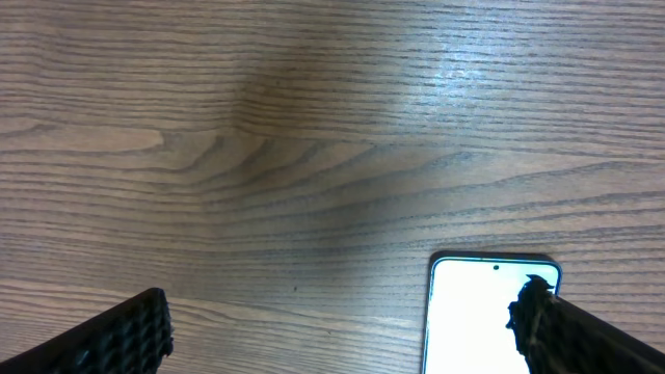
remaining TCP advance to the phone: 4 inches.
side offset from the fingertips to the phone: Right: 4 inches.
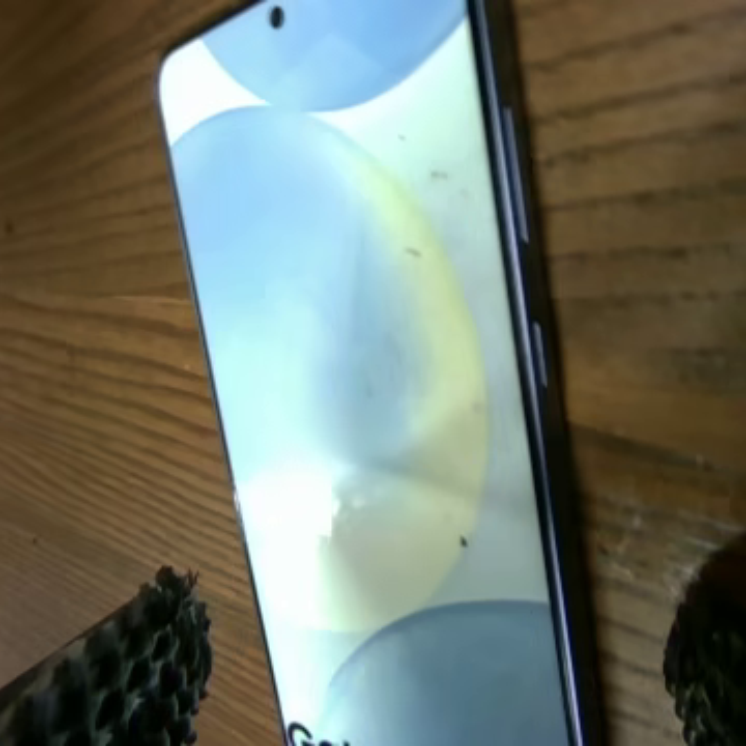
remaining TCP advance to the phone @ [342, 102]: 2 inches.
